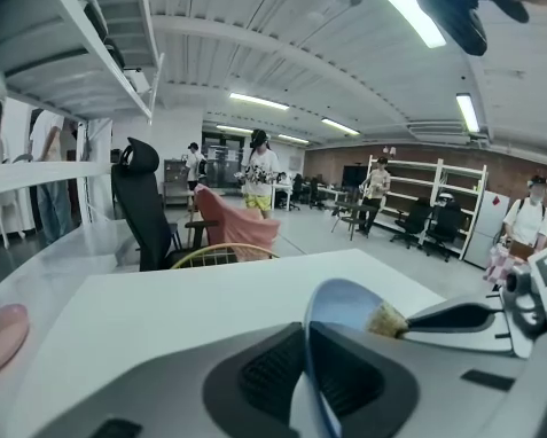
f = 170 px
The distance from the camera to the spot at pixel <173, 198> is 4.65m.
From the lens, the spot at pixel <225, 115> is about 5.10m away.
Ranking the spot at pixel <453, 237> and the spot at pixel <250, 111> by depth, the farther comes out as the spot at pixel <250, 111>.
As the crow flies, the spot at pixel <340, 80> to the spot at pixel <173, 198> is 4.72m.
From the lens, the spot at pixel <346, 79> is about 2.36m away.
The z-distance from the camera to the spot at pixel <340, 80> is 2.36m.
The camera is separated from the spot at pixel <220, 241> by 1.43m.
